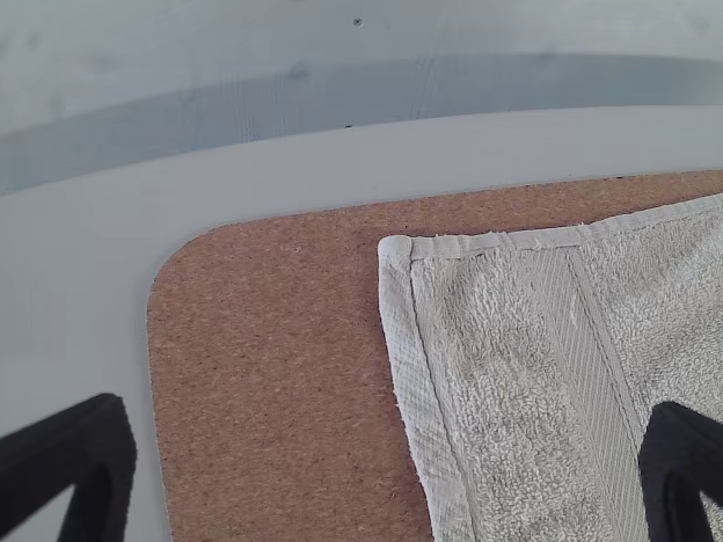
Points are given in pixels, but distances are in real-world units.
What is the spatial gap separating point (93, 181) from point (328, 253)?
0.120 metres

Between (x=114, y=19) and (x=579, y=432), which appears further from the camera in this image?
(x=114, y=19)

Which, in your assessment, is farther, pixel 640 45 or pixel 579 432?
pixel 640 45

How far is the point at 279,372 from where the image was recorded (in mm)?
228

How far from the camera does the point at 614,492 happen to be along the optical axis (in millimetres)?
206

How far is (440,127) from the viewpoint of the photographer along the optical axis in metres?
0.297

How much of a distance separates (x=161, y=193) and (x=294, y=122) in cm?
40.2

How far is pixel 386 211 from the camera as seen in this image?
10.48 inches

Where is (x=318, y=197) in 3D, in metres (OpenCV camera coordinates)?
(-0.019, -0.031, 0.271)

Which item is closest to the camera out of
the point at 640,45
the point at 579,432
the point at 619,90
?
the point at 579,432

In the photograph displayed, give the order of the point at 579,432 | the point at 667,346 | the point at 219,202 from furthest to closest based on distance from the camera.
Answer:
the point at 219,202
the point at 667,346
the point at 579,432

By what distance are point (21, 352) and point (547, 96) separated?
2.038 feet

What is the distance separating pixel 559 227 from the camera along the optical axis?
0.266 m

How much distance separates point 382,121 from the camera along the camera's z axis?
2.207 feet

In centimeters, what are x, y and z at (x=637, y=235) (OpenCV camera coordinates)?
(12.4, -1.6, 26.5)

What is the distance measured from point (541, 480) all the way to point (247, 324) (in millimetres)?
122

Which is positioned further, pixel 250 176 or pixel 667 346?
pixel 250 176

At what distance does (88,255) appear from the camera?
0.252m

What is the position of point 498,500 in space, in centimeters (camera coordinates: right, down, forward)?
(4.7, 7.9, 20.5)

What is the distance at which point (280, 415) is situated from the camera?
0.720 feet

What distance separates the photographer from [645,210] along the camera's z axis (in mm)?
273

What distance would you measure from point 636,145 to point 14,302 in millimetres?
311

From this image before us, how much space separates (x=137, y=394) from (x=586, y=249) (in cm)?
19.2
